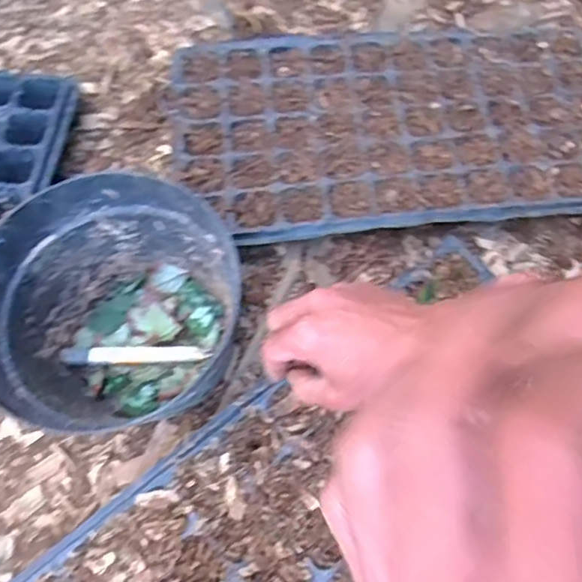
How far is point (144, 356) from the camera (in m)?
0.578
